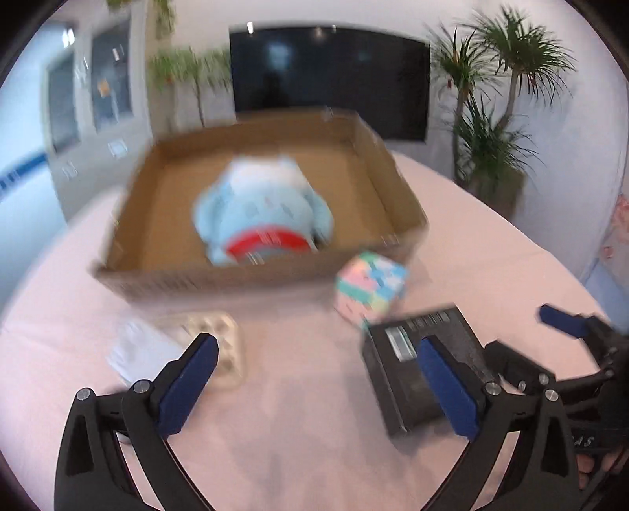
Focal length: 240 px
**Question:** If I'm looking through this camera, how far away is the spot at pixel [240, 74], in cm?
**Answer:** roughly 80.2 cm

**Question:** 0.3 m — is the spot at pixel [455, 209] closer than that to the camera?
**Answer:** no

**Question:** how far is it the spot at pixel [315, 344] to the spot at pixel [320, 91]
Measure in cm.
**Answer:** roughly 109.8 cm

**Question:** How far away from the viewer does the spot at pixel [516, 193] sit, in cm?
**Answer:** roughly 86.0 cm

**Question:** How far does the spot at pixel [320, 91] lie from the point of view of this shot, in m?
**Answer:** roughly 0.900 m

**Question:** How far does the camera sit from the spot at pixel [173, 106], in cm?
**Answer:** roughly 88.3 cm

